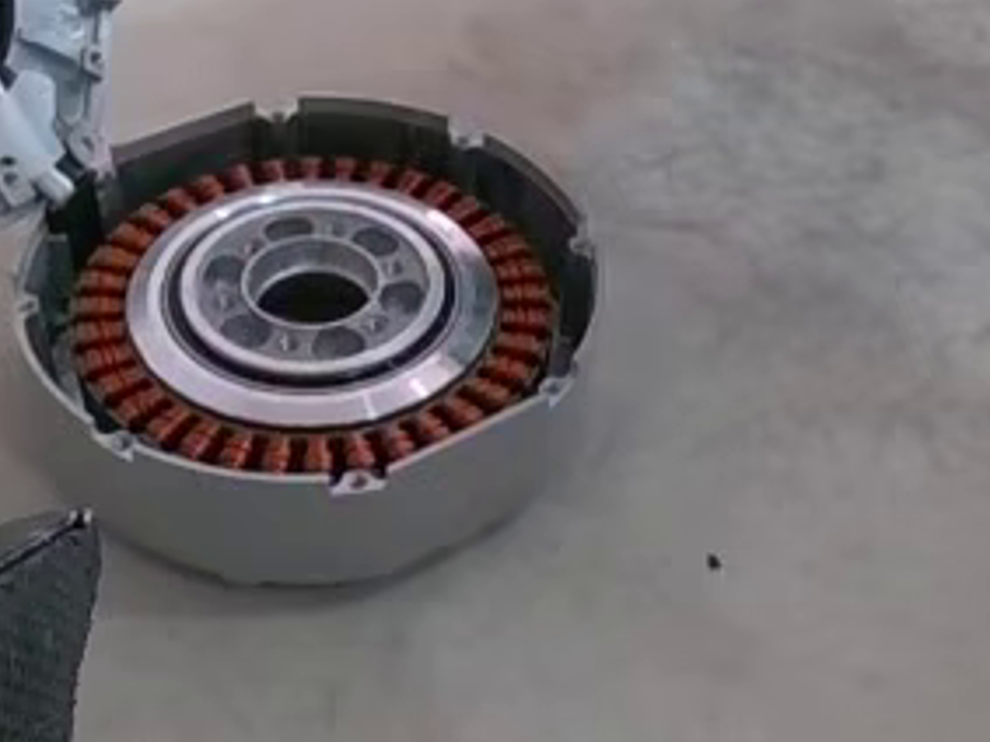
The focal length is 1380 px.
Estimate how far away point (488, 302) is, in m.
0.223
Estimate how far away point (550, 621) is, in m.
0.208
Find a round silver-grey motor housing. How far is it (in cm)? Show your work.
Pixel: (302, 330)
Endpoints: (19, 341), (585, 341)
Span in pixels = 585 − 19 = 566 px
True span ≈ 9.0 cm
Depth = focal length × true span ÷ span in pixels = 1380 × 9.0 ÷ 566 = 21.9 cm
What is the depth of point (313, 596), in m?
0.209
